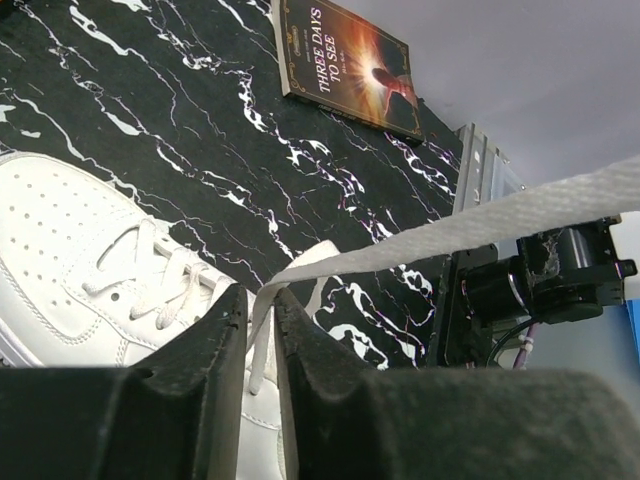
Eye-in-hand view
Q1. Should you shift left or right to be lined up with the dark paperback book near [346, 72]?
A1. right

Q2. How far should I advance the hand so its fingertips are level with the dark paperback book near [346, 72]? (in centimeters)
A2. 38.0 cm

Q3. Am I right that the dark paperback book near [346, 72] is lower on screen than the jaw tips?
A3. no

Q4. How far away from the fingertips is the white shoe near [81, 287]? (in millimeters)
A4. 98 mm

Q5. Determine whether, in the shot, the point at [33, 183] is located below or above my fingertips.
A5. above

